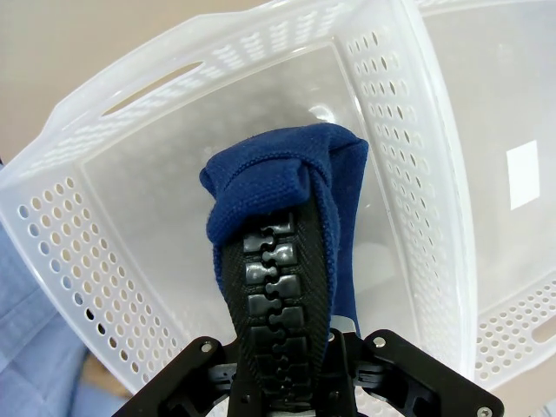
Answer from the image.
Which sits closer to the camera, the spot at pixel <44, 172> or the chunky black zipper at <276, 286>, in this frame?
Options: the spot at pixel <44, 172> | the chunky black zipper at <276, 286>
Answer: the chunky black zipper at <276, 286>
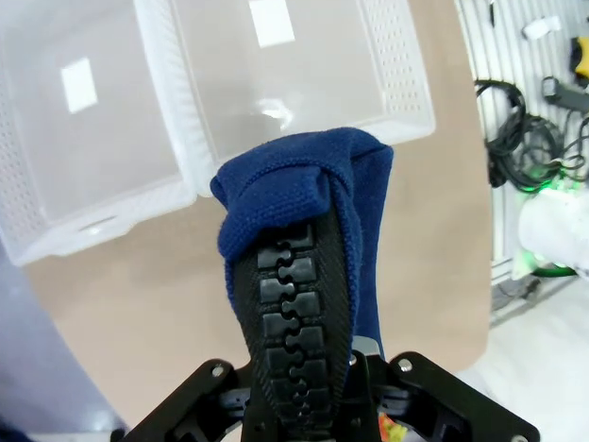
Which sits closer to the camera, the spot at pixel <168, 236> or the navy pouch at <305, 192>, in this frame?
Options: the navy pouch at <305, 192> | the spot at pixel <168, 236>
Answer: the navy pouch at <305, 192>
